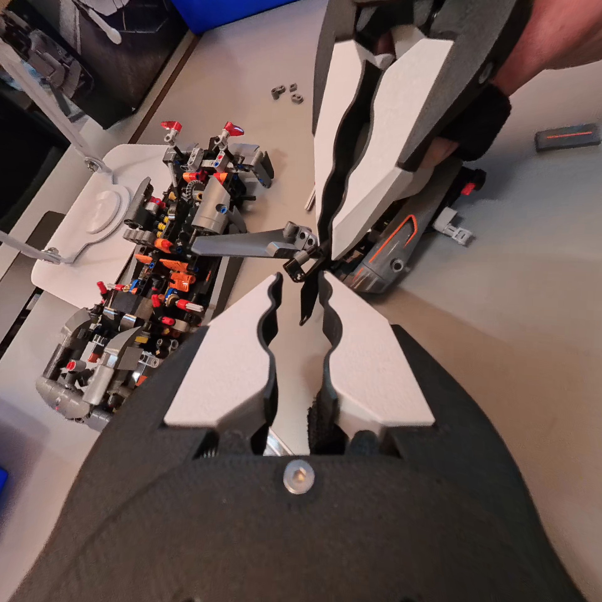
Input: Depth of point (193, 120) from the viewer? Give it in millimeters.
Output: 333mm
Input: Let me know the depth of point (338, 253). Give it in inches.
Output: 6.1in
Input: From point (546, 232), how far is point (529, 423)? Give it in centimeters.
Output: 11.7cm
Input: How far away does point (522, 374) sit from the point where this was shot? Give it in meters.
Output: 0.142m
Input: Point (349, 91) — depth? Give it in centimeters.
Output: 12.1cm
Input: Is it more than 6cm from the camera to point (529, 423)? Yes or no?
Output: Yes
